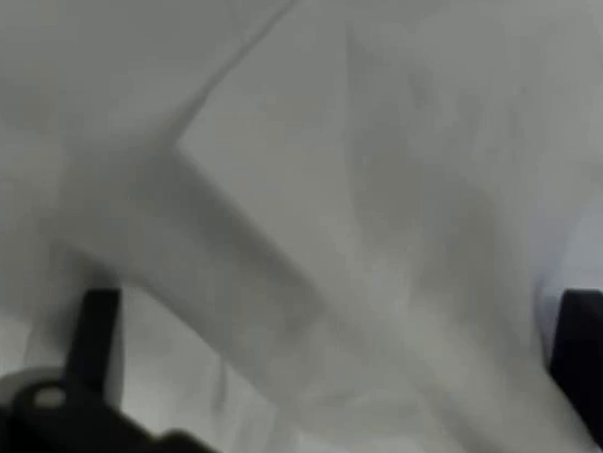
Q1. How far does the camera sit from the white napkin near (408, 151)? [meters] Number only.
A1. 0.181

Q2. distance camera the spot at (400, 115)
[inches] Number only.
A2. 7.0

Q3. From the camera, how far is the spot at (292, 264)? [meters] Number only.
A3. 0.175

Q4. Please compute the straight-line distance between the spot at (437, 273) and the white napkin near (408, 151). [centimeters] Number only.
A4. 3.3

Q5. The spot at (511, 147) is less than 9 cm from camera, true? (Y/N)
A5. N.

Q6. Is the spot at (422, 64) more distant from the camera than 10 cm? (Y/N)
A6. Y.

